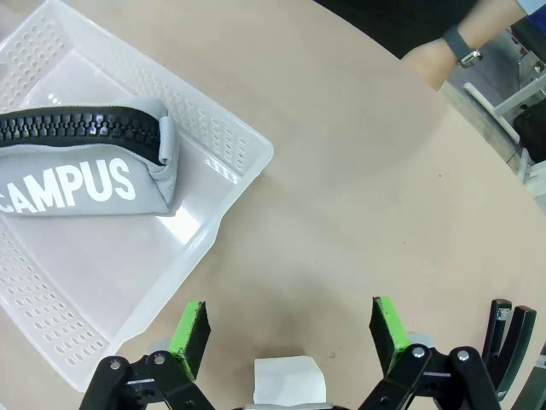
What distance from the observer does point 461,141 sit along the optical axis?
1.001ft

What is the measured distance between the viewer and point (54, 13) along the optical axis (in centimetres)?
20.4

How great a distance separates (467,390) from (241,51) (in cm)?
32.6

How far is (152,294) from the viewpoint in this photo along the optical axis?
0.17 metres

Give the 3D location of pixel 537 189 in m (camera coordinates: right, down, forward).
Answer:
(1.131, -0.095, 0.973)

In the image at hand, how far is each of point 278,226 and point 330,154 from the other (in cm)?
8.4

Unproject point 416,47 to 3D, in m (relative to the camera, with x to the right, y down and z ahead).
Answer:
(0.190, -0.217, 0.339)

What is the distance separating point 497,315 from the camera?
0.26 m

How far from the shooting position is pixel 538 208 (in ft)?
1.01

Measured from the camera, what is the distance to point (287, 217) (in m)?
0.27

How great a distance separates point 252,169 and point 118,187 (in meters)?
0.10

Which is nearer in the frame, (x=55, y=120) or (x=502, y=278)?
(x=55, y=120)

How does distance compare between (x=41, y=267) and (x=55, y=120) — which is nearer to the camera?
(x=55, y=120)

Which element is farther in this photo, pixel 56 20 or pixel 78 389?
pixel 56 20

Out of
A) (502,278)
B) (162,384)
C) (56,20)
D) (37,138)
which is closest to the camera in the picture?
(162,384)

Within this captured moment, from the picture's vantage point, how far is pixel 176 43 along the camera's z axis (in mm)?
284

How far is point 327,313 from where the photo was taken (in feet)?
0.83

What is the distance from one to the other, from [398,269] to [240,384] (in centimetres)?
17.7

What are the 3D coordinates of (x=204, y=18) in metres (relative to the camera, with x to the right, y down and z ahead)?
(-0.078, -0.217, 0.294)

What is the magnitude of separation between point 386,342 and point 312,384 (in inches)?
3.62

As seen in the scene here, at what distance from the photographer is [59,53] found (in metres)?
0.26

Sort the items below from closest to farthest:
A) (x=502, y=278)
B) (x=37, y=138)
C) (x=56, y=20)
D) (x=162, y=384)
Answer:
(x=162, y=384) → (x=37, y=138) → (x=56, y=20) → (x=502, y=278)

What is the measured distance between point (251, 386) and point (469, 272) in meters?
0.25
